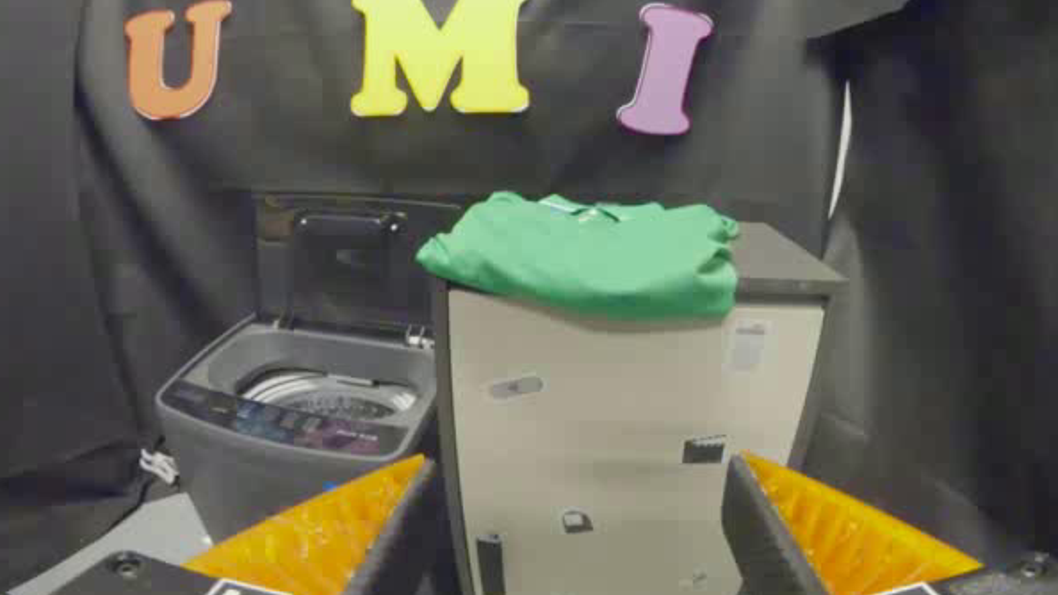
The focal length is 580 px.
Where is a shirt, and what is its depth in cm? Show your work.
Location: (586, 253)
Edge pixels: (419, 251), (738, 268)
Size in pixels = sqrt((738 - 419)^2 + (268 - 251)^2) = 319 px
Real size: about 29.0 cm
Depth = focal length * real size / size in pixels = 580 * 29.0 / 319 = 52.7 cm
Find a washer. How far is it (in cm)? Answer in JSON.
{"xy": [294, 430], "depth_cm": 55.0}
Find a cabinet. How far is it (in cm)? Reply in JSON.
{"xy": [617, 483], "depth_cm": 55.4}
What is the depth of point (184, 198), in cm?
104.0
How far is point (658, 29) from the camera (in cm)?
103.2
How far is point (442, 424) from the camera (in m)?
0.54
